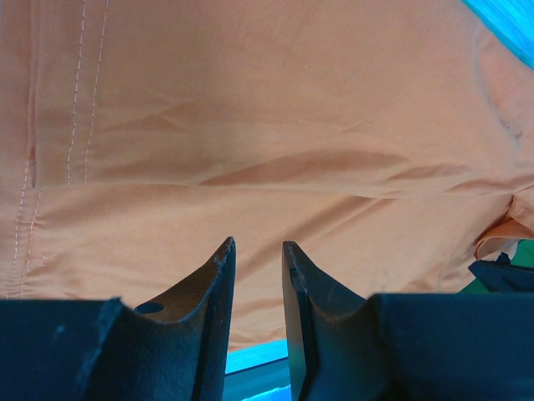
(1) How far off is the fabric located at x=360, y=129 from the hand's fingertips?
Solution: Approx. 0.089 m
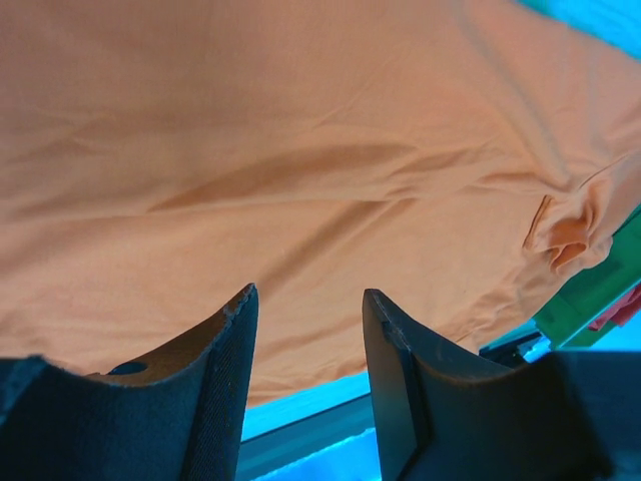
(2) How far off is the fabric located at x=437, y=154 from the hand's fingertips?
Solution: Approx. 0.132 m
